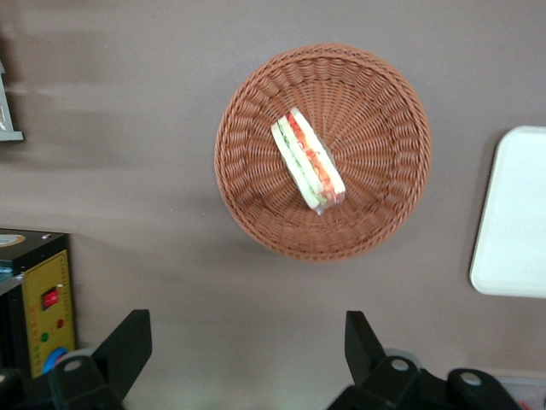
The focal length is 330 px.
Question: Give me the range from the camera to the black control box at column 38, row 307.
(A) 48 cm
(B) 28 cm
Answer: A

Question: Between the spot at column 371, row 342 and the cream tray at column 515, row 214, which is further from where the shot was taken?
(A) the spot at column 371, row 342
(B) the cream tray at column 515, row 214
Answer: B

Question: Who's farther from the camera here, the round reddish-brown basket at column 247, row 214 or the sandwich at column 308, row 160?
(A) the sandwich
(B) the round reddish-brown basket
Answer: B

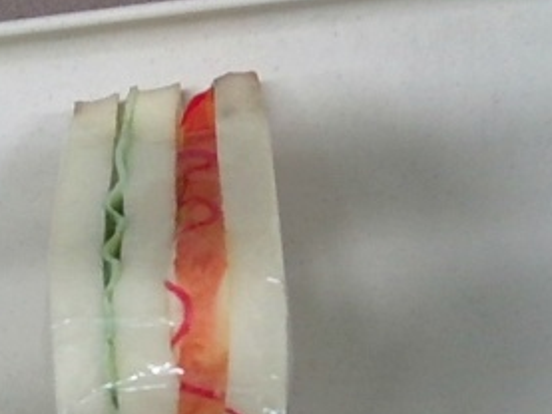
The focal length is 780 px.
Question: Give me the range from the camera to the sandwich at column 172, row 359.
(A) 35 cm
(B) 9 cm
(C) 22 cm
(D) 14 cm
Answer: D

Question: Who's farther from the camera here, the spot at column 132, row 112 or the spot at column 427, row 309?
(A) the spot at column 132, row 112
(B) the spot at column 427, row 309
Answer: B

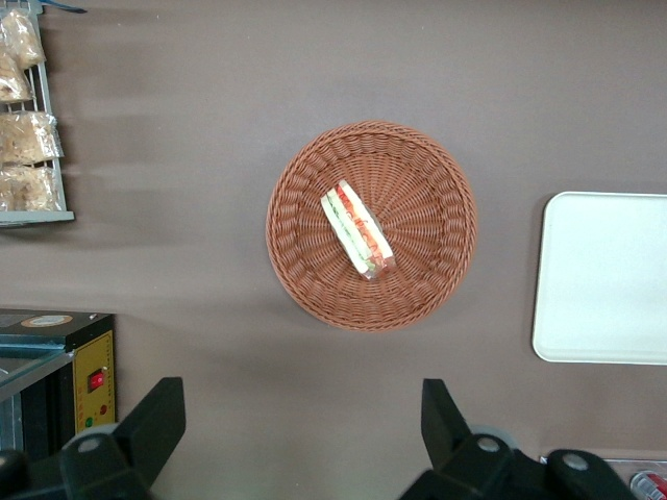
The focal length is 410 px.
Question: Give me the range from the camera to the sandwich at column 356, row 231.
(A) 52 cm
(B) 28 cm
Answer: A

